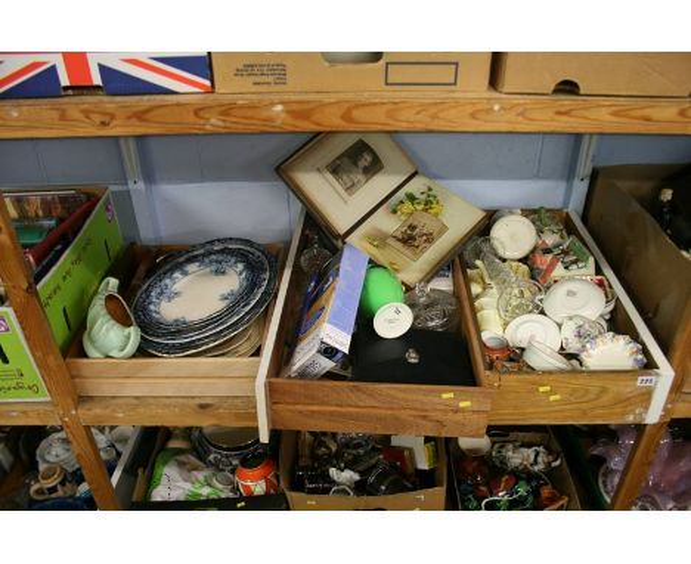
> Could you work out the distance between the book at (x=381, y=203) and the cardboard box at (x=350, y=73)? No need to be exact. Don't use digits.
Forty-three centimetres.
> Work out which of the cardboard box at (x=350, y=73) and the book at (x=381, y=203) is closer to the camera.
The cardboard box.
> distance camera the tray of china
No need to be exact. Don't use digits.
One hundred forty-eight centimetres.
> How far does the point at (x=244, y=198) lie from the point of view of this shot? No need to be exact. Don't use digits.
One hundred eighty-three centimetres.
> how far away is the point at (x=47, y=96) from the camera in this shot
No need to be exact. Don't use digits.
One hundred thirty-four centimetres.
